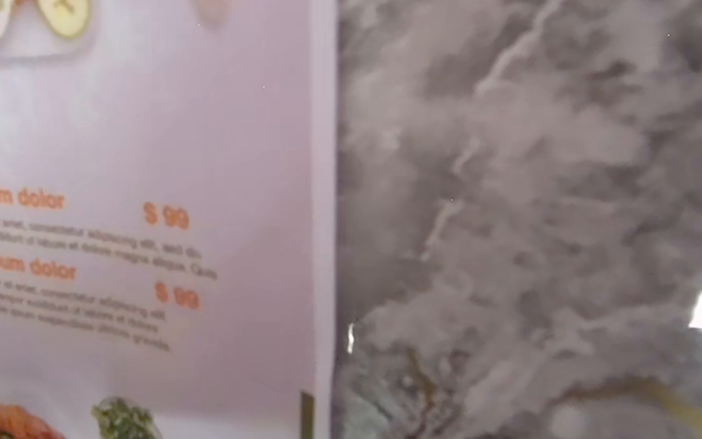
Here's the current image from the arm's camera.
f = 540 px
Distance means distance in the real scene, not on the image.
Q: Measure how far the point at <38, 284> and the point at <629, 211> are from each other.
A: 3.8 inches
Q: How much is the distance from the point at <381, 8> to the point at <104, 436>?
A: 3.8 inches
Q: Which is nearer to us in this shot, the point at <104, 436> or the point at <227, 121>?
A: The point at <227, 121>
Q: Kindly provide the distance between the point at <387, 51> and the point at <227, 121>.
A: 0.9 inches
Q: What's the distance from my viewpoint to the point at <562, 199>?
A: 2.9 inches
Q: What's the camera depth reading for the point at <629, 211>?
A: 2.9 inches
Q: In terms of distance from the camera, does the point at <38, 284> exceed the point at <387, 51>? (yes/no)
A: Yes
